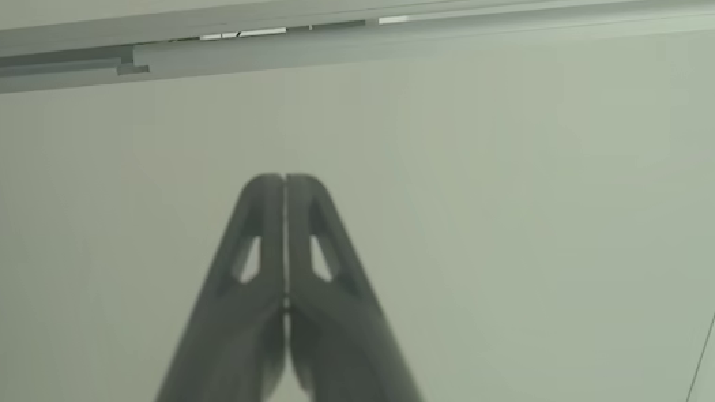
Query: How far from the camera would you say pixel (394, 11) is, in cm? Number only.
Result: 70.8
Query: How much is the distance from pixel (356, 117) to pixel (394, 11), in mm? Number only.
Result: 131
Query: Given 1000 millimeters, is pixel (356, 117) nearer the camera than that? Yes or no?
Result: yes
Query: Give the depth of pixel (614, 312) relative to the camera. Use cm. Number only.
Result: 99.4
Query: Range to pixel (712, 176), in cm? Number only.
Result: 89.2
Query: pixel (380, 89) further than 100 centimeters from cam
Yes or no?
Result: no
